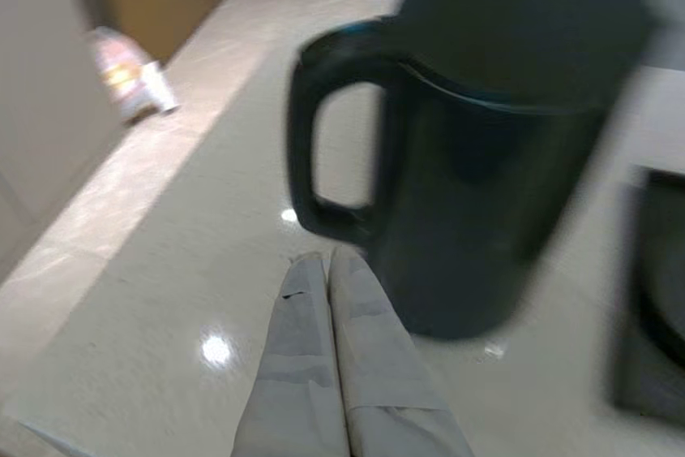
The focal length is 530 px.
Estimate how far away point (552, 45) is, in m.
0.260
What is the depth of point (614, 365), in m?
0.389
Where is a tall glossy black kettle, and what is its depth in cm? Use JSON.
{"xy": [498, 71], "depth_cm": 25.4}
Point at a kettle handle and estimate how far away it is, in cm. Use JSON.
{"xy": [347, 58], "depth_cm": 26.9}
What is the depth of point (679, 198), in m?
0.457
